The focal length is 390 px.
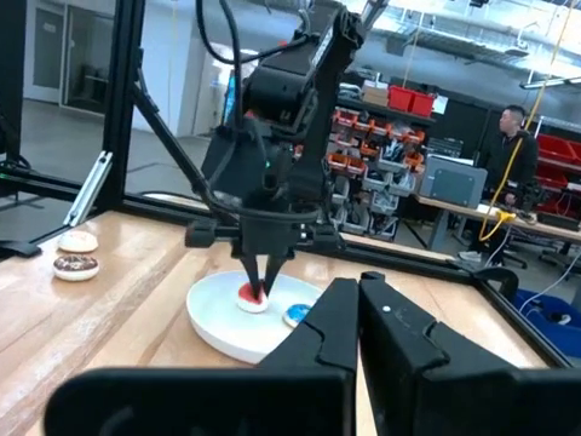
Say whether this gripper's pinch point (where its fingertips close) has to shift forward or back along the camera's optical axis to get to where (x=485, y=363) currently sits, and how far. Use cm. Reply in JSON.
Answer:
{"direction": "back", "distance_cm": 5.2}

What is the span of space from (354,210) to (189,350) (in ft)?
6.345

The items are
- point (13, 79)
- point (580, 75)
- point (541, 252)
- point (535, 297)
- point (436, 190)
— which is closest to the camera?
point (436, 190)

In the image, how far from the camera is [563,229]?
2.228 metres

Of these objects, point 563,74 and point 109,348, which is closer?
point 109,348

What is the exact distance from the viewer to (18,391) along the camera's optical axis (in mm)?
319

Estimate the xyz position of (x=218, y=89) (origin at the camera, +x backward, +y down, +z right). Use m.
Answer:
(-4.986, -1.617, -0.893)

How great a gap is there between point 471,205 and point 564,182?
191.8cm

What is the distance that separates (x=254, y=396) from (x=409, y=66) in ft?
16.881

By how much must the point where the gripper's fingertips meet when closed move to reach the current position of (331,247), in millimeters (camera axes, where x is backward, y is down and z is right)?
(-370, 17, 32)

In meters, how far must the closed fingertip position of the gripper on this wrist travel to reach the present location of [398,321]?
0.035

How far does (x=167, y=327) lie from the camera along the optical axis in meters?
0.436

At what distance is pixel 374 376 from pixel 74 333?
15.67 inches

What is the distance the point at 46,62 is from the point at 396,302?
18.245 feet

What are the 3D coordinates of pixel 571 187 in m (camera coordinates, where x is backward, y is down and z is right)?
(-3.267, -0.274, 2.493)

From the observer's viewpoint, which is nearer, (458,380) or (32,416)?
(458,380)

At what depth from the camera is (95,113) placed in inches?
194.69

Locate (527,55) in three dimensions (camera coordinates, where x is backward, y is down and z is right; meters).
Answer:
(-4.359, -1.907, 2.770)

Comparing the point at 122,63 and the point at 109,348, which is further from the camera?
the point at 122,63

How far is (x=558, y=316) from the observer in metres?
2.382

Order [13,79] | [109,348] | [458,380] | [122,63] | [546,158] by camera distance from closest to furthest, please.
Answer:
[458,380]
[109,348]
[122,63]
[13,79]
[546,158]

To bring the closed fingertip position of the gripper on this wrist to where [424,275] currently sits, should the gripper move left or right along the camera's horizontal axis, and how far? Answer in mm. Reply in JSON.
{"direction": "right", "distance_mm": 244}

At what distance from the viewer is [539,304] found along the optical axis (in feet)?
8.036

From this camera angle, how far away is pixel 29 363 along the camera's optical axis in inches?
13.74

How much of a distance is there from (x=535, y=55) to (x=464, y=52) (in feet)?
2.689

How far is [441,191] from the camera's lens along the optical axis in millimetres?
2159

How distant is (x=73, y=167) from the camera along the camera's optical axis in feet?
10.476
